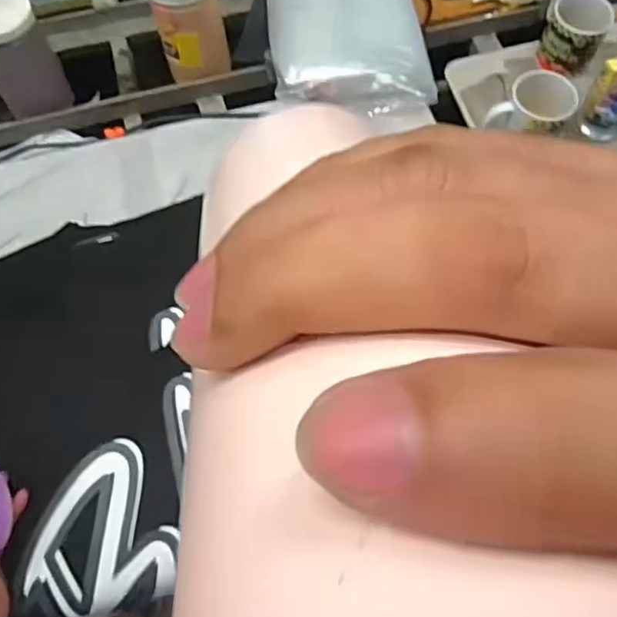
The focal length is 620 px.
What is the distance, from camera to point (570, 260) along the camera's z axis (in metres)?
0.080

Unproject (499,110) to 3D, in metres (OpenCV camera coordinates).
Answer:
(0.256, -0.270, 0.788)

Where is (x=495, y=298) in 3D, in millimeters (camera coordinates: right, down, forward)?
(24, -2, 79)

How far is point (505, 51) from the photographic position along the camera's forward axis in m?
0.930

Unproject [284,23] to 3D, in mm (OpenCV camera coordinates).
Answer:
(-35, -438, 884)

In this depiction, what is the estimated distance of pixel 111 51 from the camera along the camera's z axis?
37.58 inches

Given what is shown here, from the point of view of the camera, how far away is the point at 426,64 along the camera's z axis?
84.8 centimetres

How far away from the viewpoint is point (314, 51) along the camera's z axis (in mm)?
858

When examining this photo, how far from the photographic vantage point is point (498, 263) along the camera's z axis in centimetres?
7.8

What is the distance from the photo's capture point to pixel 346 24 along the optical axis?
2.861 feet

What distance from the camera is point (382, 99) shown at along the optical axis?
83.2cm

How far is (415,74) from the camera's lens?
32.68 inches
